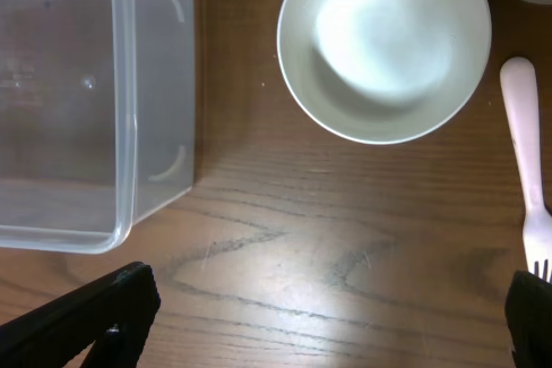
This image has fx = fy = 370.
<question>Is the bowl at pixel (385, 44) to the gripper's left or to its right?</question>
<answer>right</answer>
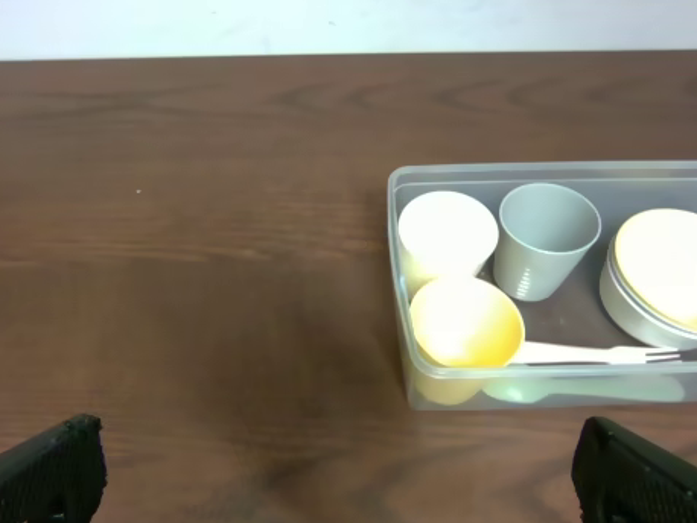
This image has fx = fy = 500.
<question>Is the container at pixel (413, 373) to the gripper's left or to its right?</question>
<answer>right</answer>
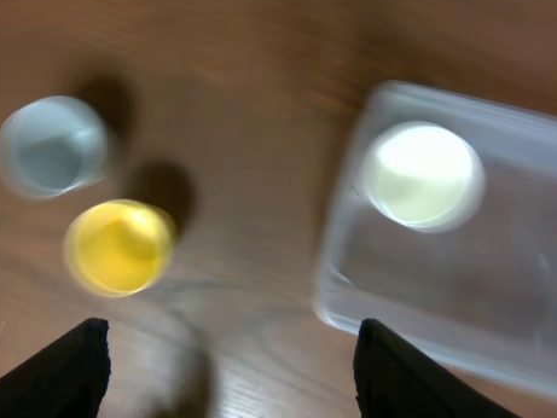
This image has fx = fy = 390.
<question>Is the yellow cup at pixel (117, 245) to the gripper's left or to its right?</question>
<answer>left</answer>
